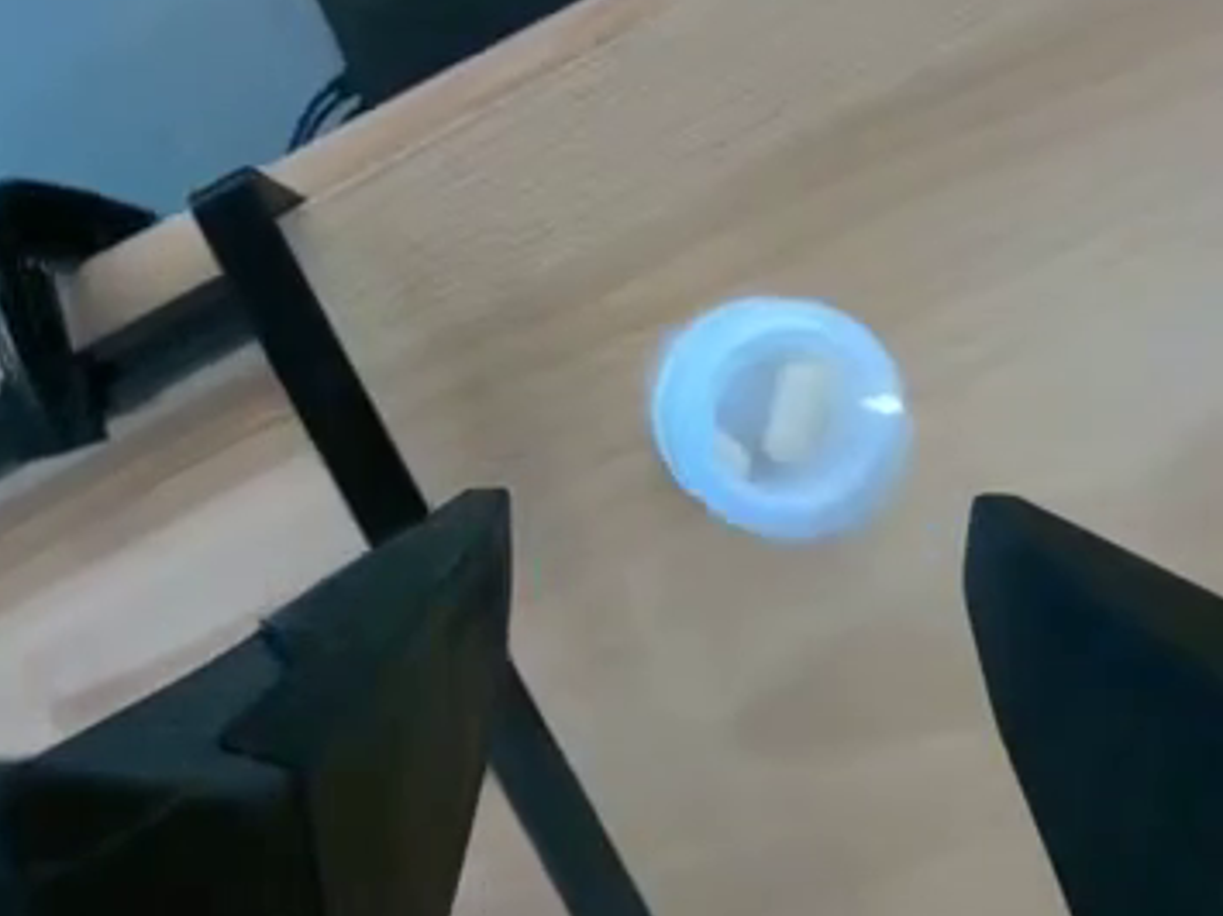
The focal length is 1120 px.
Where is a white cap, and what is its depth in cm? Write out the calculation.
Location: (776, 390)
Edge pixels: (652, 418), (907, 418)
Apparent size = 907 - 652 = 255 px
Actual size ~ 4.7 cm
Distance = focal length * actual size / apparent size = 1120 * 4.7 / 255 = 20.6 cm
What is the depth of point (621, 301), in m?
0.206
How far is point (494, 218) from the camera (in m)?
0.204
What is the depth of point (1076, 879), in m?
0.086
